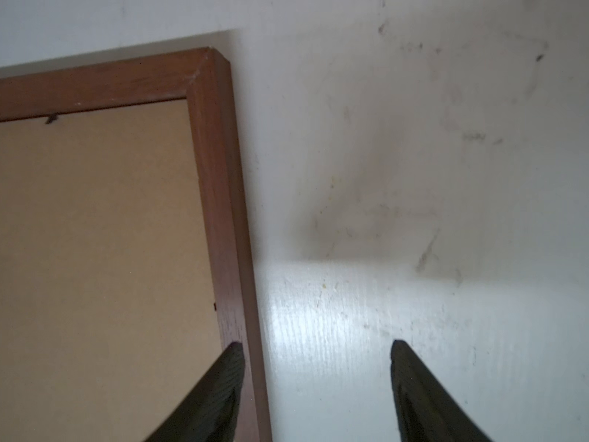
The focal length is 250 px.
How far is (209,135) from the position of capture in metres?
0.11

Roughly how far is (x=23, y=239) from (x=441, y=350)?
0.24 metres

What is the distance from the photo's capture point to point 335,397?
138mm

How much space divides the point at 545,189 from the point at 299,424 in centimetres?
16.9

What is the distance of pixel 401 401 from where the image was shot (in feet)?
0.29

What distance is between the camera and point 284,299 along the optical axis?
133 millimetres

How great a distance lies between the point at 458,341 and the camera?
0.12 meters

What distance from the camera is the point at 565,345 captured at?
0.350 ft

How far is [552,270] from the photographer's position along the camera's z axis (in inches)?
4.02

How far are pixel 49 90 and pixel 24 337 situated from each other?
14.1 cm

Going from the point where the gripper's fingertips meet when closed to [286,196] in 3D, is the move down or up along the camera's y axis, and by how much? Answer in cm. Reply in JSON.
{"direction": "up", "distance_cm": 6.0}

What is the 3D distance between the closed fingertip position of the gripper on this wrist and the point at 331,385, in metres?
0.06

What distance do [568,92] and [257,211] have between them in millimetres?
142

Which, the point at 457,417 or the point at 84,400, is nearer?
the point at 457,417

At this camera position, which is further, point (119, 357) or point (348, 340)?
point (119, 357)

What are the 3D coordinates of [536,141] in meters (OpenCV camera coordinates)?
(0.103, -0.031, 0.095)

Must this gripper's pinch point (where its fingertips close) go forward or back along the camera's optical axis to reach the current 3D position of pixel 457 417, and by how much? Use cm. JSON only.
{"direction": "back", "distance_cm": 3.5}

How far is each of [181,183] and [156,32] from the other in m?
0.07

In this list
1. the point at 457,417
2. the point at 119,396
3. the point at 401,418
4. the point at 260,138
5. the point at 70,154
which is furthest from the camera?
the point at 119,396

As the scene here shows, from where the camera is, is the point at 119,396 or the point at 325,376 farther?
the point at 119,396

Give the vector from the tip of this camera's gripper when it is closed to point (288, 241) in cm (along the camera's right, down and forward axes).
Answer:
(-1.0, -3.9, 3.1)

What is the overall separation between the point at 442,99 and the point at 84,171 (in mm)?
180

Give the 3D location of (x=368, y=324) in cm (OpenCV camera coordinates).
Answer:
(3.9, 5.0, 12.6)

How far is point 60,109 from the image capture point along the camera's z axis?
131 millimetres

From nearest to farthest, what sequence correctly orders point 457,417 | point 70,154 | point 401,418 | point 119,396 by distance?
point 457,417 < point 401,418 < point 70,154 < point 119,396

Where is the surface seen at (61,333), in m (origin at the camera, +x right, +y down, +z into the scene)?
(-0.139, 0.063, 0.163)

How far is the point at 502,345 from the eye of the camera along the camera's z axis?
0.11 meters
